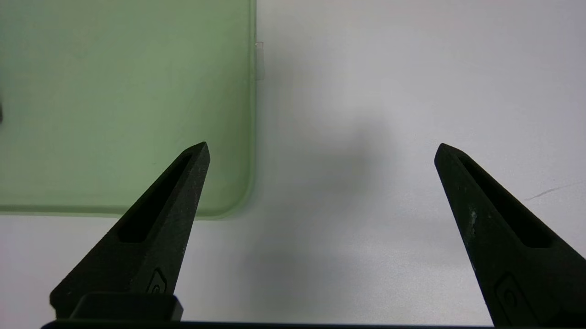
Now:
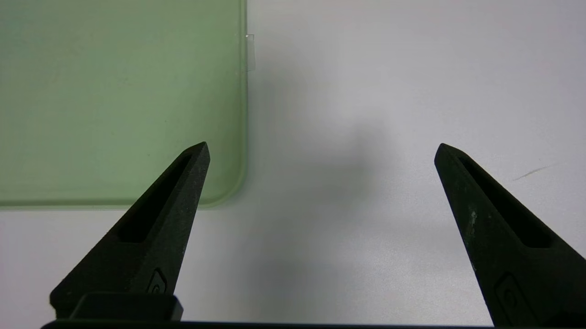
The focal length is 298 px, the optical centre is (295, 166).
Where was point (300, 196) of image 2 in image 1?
[309, 209]
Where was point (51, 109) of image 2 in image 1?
[53, 112]
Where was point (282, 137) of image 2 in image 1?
[292, 148]
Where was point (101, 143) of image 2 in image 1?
[105, 149]
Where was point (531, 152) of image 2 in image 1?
[545, 171]
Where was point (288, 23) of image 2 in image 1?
[299, 30]
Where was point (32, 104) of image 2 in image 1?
[34, 106]
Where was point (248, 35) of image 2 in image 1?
[258, 41]
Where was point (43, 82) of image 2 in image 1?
[44, 83]
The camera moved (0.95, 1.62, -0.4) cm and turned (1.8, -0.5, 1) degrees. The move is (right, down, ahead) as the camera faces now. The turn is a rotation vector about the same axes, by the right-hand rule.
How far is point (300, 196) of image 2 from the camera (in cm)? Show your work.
In image 1: (309, 209)
Lens distortion: small
Without the rotation = (309, 209) rotated by (-1.8, 0.5, -1) degrees = (313, 218)
Disparity in y = 218 − 196 = 22 px
Pixels from centre = 218 − 166 = 52 px
Depth = (focal length × move down − pixels from centre × move ahead) / disparity = (298 × 1.62 − 52 × (-0.4)) / 22 = (482.76 − (-20.8)) / 22 = 503.56 / 22 = 22.9 cm
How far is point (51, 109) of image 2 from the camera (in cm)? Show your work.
In image 1: (53, 112)
Lens distortion: small
Without the rotation = (53, 112) rotated by (-1.8, 0.5, -1) degrees = (58, 126)
Disparity in y = 126 − 109 = 17 px
Pixels from centre = 126 − 166 = -40 px
Depth = (focal length × move down − pixels from centre × move ahead) / disparity = (298 × 1.62 − (-40) × (-0.4)) / 17 = (482.76 − 16) / 17 = 466.76 / 17 = 27.5 cm
